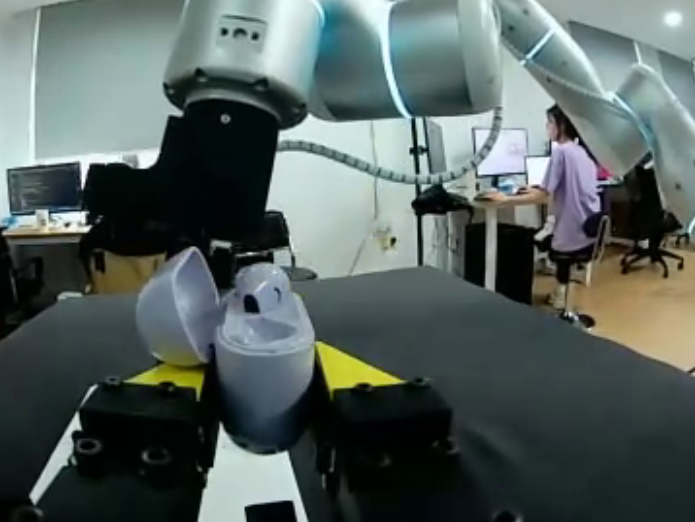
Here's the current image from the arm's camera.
- Which is the far one, the surface at column 268, row 493 or the pale lavender earbud case at column 263, row 369?
- The surface at column 268, row 493.
- Say the depth of the surface at column 284, row 241.
- Approx. 173.8 centimetres.
- Give me the depth of the surface at column 132, row 198.
- Approx. 20.1 centimetres.
